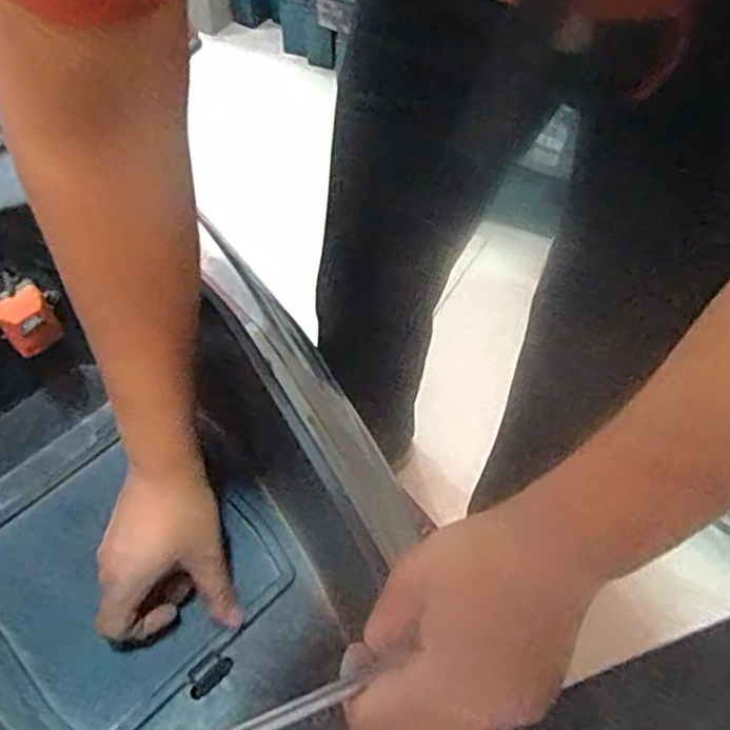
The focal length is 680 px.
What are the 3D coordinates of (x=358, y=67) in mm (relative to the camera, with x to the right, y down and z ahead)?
(-8, -272, 620)

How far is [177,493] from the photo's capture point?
419 millimetres

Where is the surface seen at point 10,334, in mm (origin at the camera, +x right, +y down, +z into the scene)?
(-248, -21, 457)

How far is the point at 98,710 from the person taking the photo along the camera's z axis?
1.440ft

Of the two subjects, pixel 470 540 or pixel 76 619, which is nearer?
pixel 470 540

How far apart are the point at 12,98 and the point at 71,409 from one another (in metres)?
0.33

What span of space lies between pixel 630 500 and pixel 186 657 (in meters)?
0.32

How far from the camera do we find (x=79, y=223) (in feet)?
0.98

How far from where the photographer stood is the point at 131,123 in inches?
11.52

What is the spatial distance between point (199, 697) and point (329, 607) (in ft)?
0.34

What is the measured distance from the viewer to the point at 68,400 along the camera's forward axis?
0.55 meters

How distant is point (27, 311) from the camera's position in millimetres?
458

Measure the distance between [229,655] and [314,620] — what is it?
6.3 centimetres

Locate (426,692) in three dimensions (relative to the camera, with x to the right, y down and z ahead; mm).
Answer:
(23, 131, 279)

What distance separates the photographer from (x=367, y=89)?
0.63m

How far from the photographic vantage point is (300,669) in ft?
1.55

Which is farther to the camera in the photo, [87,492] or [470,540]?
[87,492]

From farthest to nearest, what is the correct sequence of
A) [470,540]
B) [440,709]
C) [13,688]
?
[13,688]
[470,540]
[440,709]

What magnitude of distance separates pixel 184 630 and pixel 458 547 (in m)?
0.26

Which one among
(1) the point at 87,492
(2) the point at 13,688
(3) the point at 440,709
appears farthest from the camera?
(1) the point at 87,492

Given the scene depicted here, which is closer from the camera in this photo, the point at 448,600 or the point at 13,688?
the point at 448,600

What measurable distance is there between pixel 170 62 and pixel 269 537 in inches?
13.26

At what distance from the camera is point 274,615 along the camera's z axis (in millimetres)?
483
